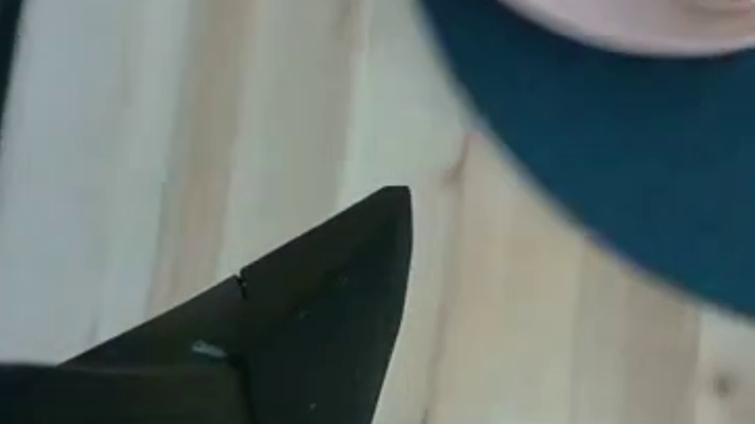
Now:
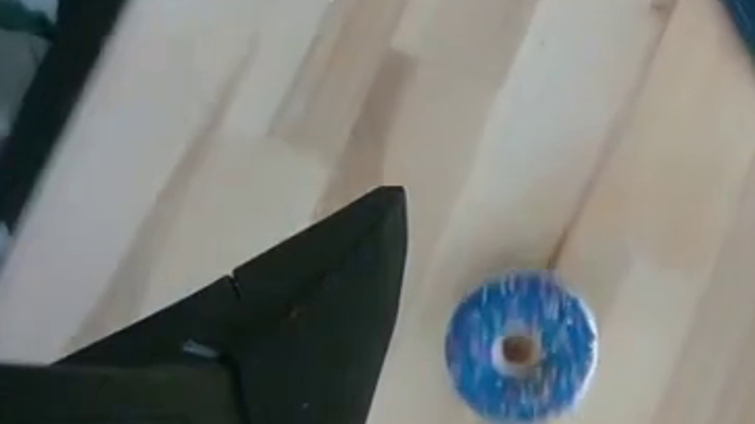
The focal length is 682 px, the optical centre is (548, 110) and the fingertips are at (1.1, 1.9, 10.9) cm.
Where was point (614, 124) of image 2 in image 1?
[441, 300]
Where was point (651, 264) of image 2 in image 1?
[514, 421]
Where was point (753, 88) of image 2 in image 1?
[559, 228]
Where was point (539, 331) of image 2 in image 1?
out of view
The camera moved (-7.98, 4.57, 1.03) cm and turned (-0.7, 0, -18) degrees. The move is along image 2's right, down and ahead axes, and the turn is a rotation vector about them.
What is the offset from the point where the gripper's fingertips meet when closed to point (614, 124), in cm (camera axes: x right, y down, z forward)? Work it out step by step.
Match in image 1: (441, 300)
Lens distortion: small
Without the rotation = (441, 300) rotated by (0.7, 0, 18) degrees = (389, 249)
Parallax in x = 389 − 614 = -225 px
Pixels from centre = 389 − 548 = -159 px
Depth = (focal length × move right − pixels from centre × move ahead) ÷ parallax = (682 × (-7.98) − (-159) × 1.03) ÷ (-225) = (-5442.36 − (-163.77)) ÷ (-225) = -5278.59 ÷ (-225) = 23.5 cm
Right of the camera = (x − centre x) × depth ÷ focal length = (614 − 548) × 23.5 ÷ 682 = 2.3 cm
Down from the camera = (y − centre y) × depth ÷ focal length = (124 − 110) × 23.5 ÷ 682 = 0.5 cm
Offset = (right, down, depth) − fingertips = (2.3, 0.5, 23.5) − (1.1, 1.9, 10.9) = (1.2, -1.4, 12.6) cm
Would closing now pinch that exact spot? no
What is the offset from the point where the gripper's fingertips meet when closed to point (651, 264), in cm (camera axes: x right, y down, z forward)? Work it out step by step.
Match in image 1: (514, 421)
Lens distortion: small
Without the rotation = (514, 421) rotated by (0.7, 0, 18) degrees = (422, 386)
Parallax in x = 422 − 651 = -229 px
Pixels from centre = 422 − 548 = -126 px
Depth = (focal length × move right − pixels from centre × move ahead) ÷ parallax = (682 × (-7.98) − (-126) × 1.03) ÷ (-229) = (-5442.36 − (-129.78)) ÷ (-229) = -5312.58 ÷ (-229) = 23.2 cm
Right of the camera = (x − centre x) × depth ÷ focal length = (651 − 548) × 23.2 ÷ 682 = 3.5 cm
Down from the camera = (y − centre y) × depth ÷ focal length = (264 − 110) × 23.2 ÷ 682 = 5.2 cm
Offset = (right, down, depth) − fingertips = (3.5, 5.2, 23.2) − (1.1, 1.9, 10.9) = (2.4, 3.3, 12.3) cm
Would closing now pinch that exact spot? no
